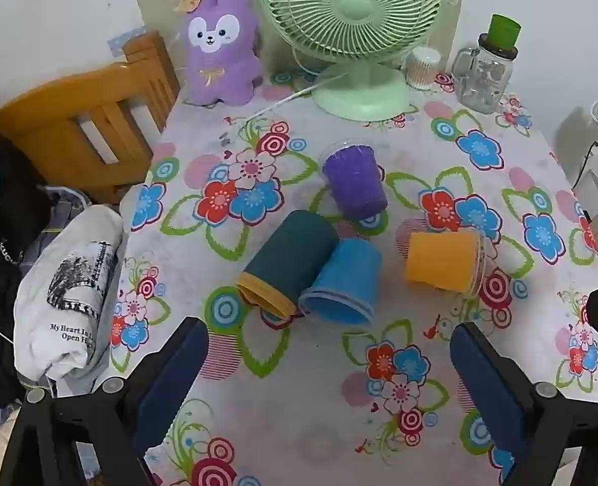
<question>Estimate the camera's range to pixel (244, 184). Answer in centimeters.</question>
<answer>approximately 43.4 cm</answer>
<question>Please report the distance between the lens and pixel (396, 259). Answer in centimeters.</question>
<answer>approximately 36.2 cm</answer>
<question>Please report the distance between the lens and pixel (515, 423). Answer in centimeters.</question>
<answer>approximately 5.7 cm</answer>
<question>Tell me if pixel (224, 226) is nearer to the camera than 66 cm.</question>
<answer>yep</answer>
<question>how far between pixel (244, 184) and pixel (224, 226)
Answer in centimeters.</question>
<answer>approximately 7.1 cm</answer>
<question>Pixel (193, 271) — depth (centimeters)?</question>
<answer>approximately 37.6 cm</answer>
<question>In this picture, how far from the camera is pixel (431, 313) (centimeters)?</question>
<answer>approximately 32.7 cm</answer>
